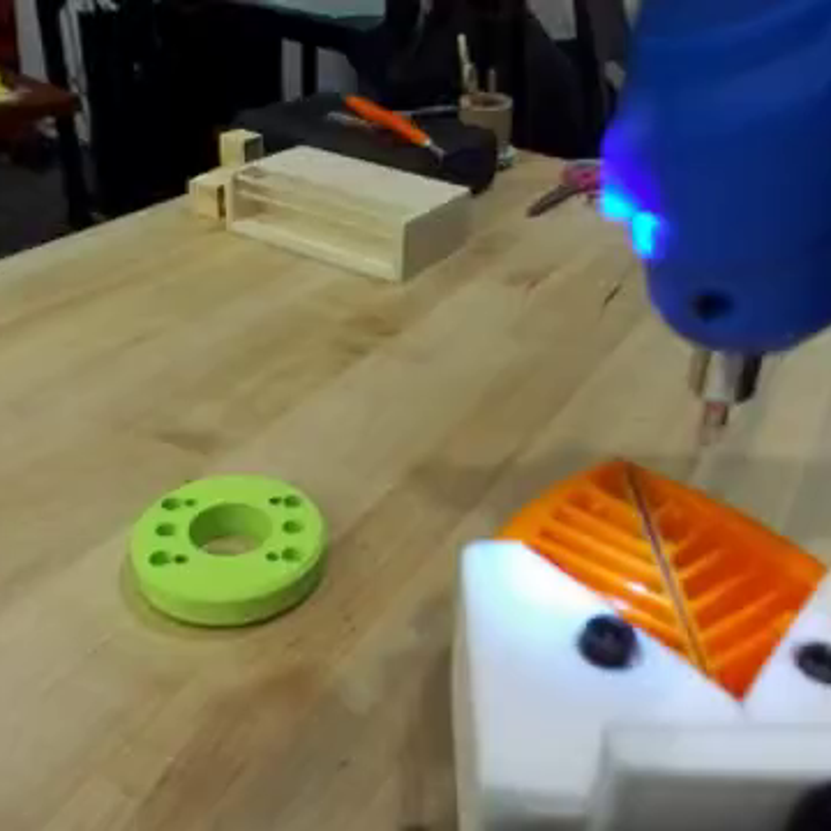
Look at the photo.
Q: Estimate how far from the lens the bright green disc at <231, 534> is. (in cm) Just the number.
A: 40.9
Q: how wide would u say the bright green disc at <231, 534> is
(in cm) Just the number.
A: 8.5
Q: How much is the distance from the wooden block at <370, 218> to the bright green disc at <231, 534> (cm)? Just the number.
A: 34.5
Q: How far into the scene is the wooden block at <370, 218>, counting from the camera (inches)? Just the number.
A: 26.4
